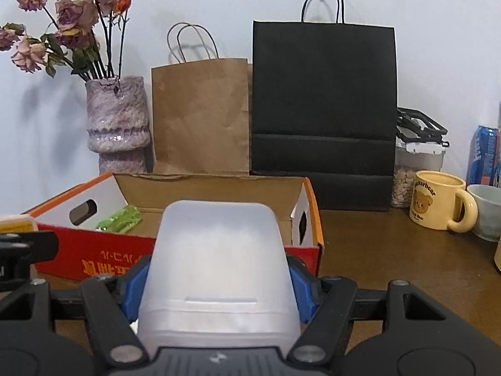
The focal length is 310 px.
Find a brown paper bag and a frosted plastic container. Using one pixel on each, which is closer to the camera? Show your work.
Brown paper bag: at (201, 98), depth ≈ 57.7 cm
Frosted plastic container: at (219, 288), depth ≈ 9.1 cm
Comparison: 9.1 < 57.7
Closer: frosted plastic container
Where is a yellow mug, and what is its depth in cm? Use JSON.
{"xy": [440, 197], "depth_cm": 39.9}
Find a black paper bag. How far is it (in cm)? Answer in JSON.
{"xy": [324, 106], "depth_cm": 48.7}
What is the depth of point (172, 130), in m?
0.612
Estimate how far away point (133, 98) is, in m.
0.573
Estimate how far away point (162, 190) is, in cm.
51.1
